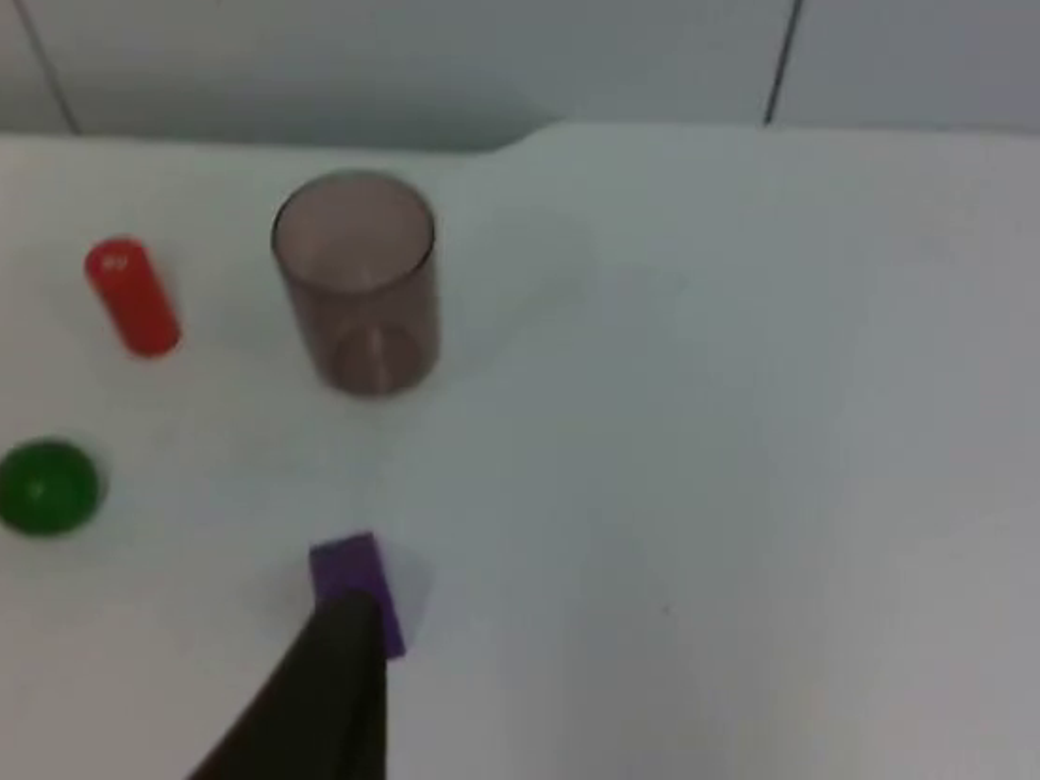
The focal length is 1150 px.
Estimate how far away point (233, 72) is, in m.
0.651
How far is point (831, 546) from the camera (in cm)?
49.3
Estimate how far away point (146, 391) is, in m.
0.559
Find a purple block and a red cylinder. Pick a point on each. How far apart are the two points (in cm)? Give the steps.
Purple block: at (346, 563), depth ≈ 48.0 cm
Red cylinder: at (119, 269), depth ≈ 52.5 cm
Difference in the image plane ≈ 16.5 cm
Depth difference = 52.5 − 48.0 = 4.5 cm
Straight-line distance = √(difference in the image plane² + depth difference²) = √(16.5² + 4.5²) = 17.1 cm
